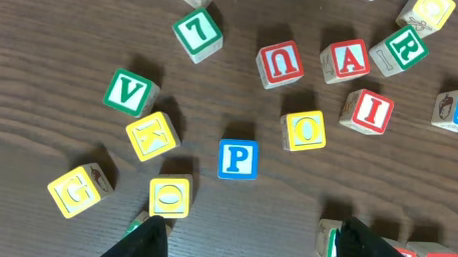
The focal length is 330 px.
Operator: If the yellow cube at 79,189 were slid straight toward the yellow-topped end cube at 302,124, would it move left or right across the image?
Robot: right
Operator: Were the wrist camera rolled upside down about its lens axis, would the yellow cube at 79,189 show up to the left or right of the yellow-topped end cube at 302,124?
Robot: right
